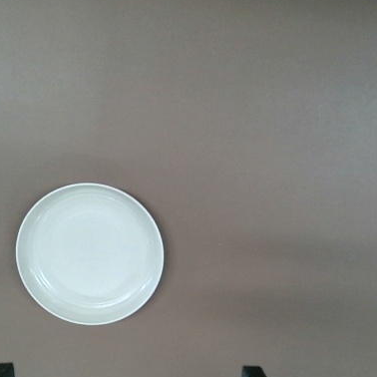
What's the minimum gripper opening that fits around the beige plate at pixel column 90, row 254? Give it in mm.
200 millimeters.

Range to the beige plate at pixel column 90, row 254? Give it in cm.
54.1 centimeters.

